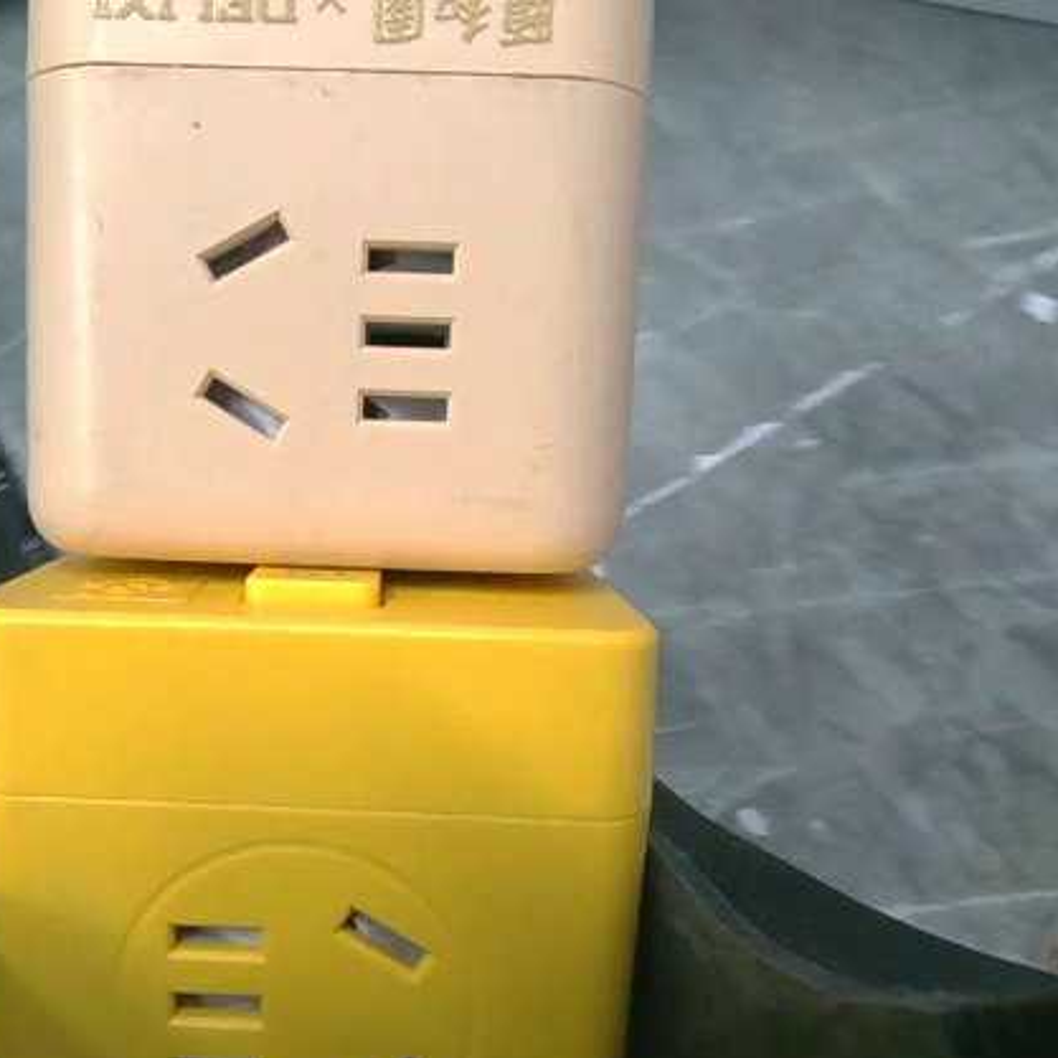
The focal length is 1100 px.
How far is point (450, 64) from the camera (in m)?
0.093
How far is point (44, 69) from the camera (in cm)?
9.6
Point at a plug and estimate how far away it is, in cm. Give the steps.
Pixel: (338, 171)
Endpoints: (31, 286), (633, 286)
Apparent size = 633 - 31 = 602 px
True size ≈ 5.3 cm
Distance = focal length × true size / apparent size = 1100 × 5.3 / 602 = 9.7 cm
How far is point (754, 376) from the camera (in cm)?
28.0
